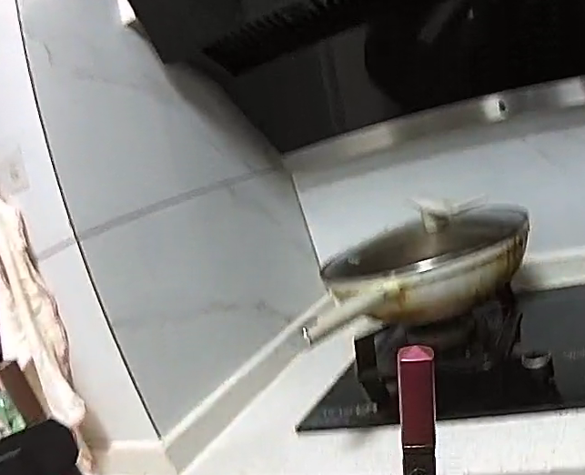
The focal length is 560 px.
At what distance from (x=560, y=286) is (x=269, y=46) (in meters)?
0.67

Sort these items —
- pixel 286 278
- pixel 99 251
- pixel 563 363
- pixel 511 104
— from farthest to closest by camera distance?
pixel 286 278
pixel 511 104
pixel 99 251
pixel 563 363

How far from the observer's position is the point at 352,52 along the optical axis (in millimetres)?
919

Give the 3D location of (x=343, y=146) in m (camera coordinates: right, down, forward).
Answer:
(0.092, -0.175, 1.077)

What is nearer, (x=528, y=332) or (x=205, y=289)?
(x=528, y=332)

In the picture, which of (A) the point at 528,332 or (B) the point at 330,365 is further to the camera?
(B) the point at 330,365

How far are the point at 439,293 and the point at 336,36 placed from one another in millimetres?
473

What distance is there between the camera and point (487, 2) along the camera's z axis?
0.79 metres

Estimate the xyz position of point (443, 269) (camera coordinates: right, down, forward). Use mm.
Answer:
(189, 39, 691)

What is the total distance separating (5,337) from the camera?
76.9cm

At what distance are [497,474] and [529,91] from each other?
649 mm

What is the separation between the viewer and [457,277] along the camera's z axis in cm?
69.3

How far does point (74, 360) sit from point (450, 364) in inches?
21.93

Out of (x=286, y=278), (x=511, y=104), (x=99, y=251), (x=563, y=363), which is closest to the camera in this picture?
(x=563, y=363)

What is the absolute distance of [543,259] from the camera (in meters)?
0.98

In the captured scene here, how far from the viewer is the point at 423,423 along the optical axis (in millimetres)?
104

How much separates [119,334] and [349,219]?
58.1cm

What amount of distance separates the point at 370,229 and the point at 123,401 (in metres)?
0.61

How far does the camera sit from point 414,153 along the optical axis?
106.7 cm

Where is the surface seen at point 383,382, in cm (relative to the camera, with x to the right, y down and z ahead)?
(12.9, 20.7, 78.1)

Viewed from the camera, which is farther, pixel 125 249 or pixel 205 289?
pixel 205 289

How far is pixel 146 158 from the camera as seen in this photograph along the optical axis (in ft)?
2.82

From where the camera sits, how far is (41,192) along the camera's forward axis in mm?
730
